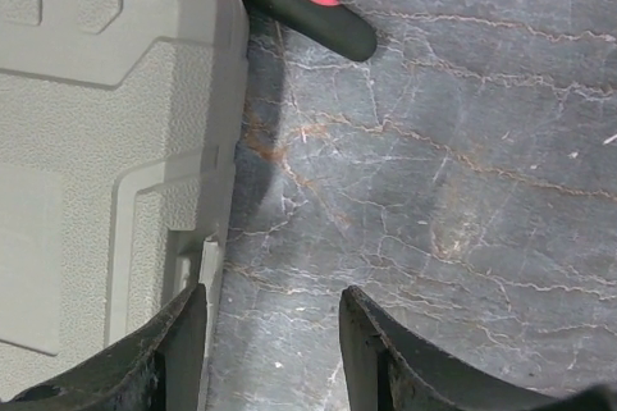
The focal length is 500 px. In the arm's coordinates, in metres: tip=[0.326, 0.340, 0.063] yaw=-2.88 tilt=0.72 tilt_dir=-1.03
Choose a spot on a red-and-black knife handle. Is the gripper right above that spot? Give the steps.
Red-and-black knife handle: at (293, 1)
Going straight down, the gripper lands at: (300, 258)
Gap right in the picture ≈ 0.000 m
Gap up in the picture ≈ 0.090 m
Picture right, in the arm's axes = (cos(yaw), sin(yaw)) = (cos(-2.88), sin(-2.88)) = (-0.966, -0.259)
Picture up, in the arm's axes = (-sin(yaw), cos(yaw)) = (0.259, -0.966)
Move = gap right · picture right + gap up · picture up = 0.000 · (-0.966, -0.259) + 0.090 · (0.259, -0.966) = (0.023, -0.087) m
Goal = tip + move = (0.326, 0.340) + (0.023, -0.087) = (0.349, 0.253) m
Length of the move = √(0.023² + (-0.087)²) = 0.090 m
Lined up (within 0.02 m)? 0.090 ≥ 0.02, so no
